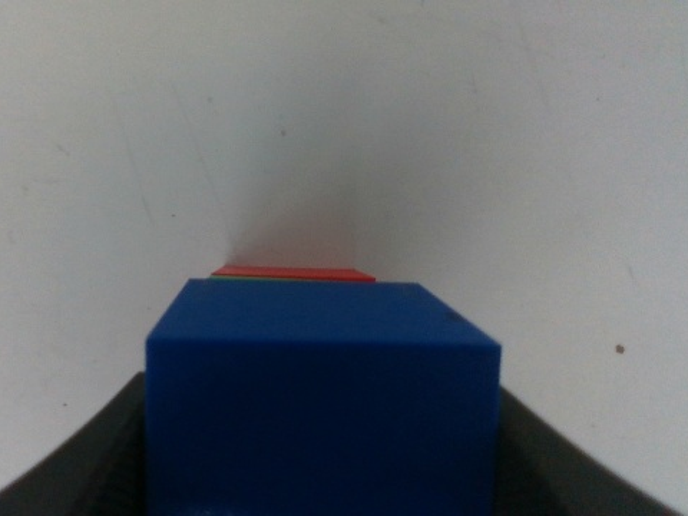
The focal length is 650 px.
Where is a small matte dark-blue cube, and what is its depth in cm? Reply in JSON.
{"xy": [323, 381], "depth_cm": 11.2}
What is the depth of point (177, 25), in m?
0.24
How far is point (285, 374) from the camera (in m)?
0.11
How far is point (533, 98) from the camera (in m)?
0.24
